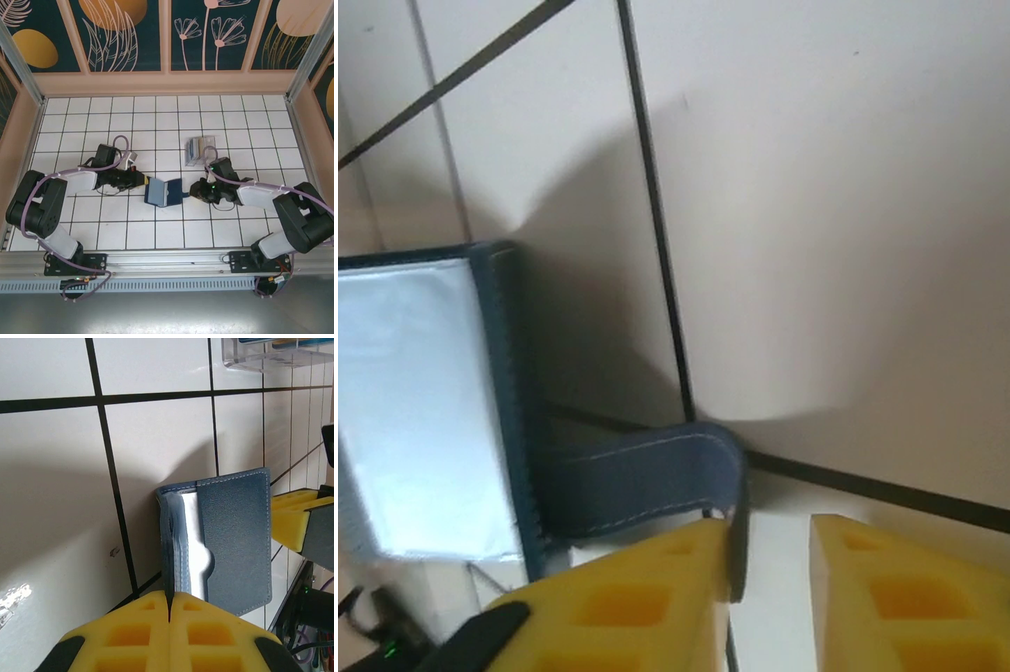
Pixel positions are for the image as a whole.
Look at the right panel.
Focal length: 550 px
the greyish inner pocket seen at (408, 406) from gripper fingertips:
12.4 centimeters
